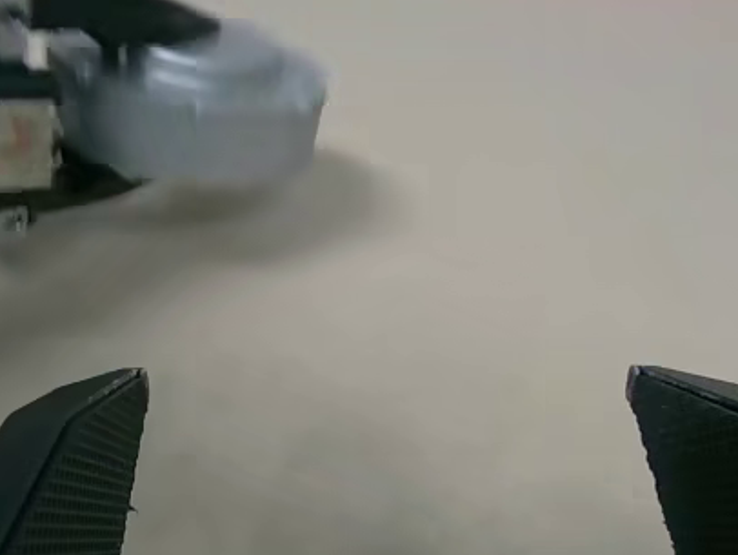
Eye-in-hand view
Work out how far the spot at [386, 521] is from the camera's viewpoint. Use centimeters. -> 17.8 cm
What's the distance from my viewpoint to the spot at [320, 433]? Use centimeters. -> 19.8 cm
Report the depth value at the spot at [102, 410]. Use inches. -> 3.2 in
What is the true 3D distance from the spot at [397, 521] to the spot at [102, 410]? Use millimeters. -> 113 mm
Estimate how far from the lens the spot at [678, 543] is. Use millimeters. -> 92 mm
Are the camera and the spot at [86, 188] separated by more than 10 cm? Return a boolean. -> True
